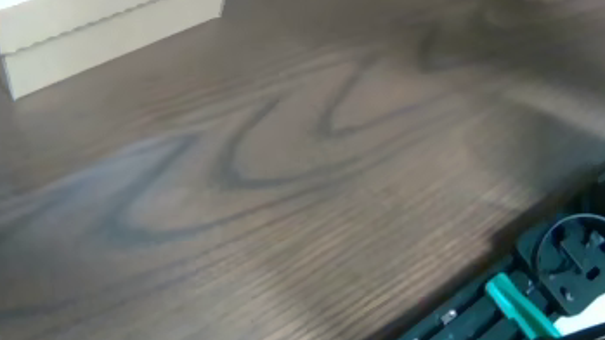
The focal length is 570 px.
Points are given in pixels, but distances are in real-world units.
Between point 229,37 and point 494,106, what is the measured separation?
0.852 feet

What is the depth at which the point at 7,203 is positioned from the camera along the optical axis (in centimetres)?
37.0

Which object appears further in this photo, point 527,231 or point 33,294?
point 527,231

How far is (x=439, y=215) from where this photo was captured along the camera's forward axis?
475 mm

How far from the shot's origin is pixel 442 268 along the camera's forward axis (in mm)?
454

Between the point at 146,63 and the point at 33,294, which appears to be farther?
the point at 146,63

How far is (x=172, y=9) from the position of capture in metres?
0.44

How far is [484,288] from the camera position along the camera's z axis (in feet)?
1.41

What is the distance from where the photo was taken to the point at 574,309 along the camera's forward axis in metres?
0.44

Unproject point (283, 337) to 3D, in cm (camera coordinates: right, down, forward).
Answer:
(-1.4, 11.5, 38.9)

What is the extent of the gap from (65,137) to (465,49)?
0.39m

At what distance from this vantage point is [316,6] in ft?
1.78

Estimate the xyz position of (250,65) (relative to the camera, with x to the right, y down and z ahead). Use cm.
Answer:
(-4.6, -9.1, 48.6)

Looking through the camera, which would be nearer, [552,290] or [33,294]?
[33,294]

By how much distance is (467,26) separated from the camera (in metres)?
0.59

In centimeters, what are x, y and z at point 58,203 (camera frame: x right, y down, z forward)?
(-17.1, 2.4, 38.1)

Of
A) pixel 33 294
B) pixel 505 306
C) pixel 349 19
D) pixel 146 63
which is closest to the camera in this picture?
pixel 33 294

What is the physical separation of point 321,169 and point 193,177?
0.10m

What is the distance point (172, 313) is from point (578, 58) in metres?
0.50

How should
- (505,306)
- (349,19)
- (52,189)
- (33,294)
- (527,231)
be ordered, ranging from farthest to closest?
(349,19)
(527,231)
(505,306)
(52,189)
(33,294)

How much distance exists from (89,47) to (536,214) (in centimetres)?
39.7

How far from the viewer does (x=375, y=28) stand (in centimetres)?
55.2

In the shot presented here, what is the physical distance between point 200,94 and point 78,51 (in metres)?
0.10
